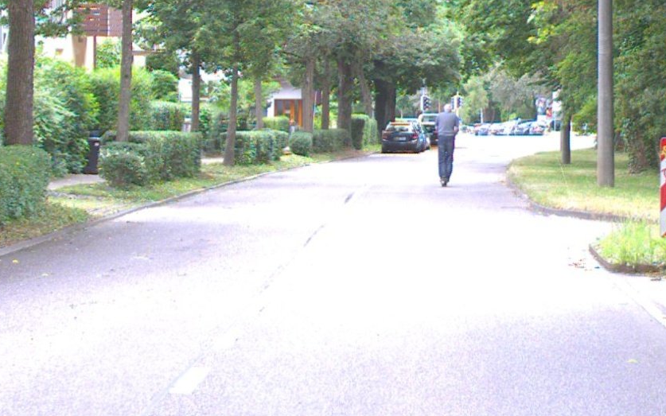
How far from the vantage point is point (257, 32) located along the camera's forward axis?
2906 inches

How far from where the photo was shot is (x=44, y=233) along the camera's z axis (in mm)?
32889

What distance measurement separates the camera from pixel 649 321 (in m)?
20.6

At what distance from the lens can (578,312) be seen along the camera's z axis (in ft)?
71.4

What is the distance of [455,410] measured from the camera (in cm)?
1439

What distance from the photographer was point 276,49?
7451 cm

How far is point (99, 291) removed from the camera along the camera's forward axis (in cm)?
2382

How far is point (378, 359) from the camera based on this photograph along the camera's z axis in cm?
1723

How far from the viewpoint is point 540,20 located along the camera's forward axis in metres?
79.2
